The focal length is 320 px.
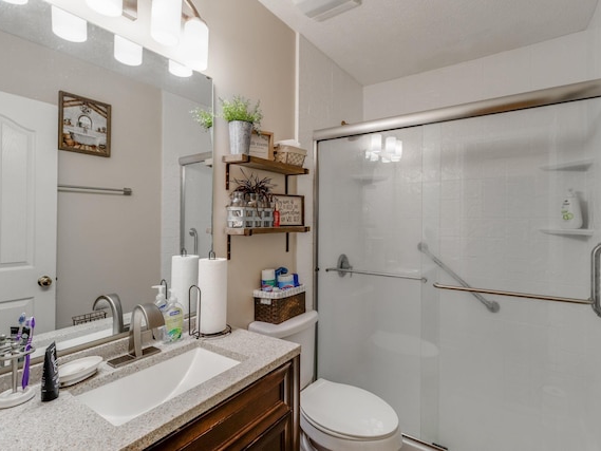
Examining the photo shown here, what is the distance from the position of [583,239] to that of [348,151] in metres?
1.24

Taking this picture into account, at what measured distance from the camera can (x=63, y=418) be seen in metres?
0.76

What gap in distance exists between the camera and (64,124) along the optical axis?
40.7 inches

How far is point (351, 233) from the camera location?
6.69 feet

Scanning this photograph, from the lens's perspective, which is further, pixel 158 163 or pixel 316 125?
pixel 316 125

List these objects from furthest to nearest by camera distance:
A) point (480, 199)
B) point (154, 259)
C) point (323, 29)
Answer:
point (323, 29), point (480, 199), point (154, 259)

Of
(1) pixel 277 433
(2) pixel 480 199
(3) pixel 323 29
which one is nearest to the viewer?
(1) pixel 277 433

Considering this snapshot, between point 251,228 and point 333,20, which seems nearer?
point 251,228

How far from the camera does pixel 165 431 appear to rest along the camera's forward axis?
2.44 ft

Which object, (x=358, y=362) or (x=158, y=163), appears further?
(x=358, y=362)

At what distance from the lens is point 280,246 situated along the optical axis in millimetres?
1883

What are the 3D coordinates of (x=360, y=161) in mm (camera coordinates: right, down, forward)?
(372, -396, 1984)

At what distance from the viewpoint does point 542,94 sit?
1407 millimetres

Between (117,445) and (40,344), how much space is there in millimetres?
523

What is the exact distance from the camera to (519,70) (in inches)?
82.5

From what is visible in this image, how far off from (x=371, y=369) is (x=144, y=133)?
5.74ft

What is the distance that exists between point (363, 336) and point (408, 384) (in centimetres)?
35

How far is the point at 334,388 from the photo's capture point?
1662 millimetres

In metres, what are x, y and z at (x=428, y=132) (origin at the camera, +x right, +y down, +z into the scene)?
(0.69, -0.50, 1.73)

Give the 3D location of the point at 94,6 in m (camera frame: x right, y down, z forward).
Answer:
(-0.65, -0.70, 1.05)

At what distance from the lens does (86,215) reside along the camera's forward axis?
1.09m

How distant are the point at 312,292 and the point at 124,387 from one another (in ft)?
4.16

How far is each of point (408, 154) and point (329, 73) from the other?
908 millimetres
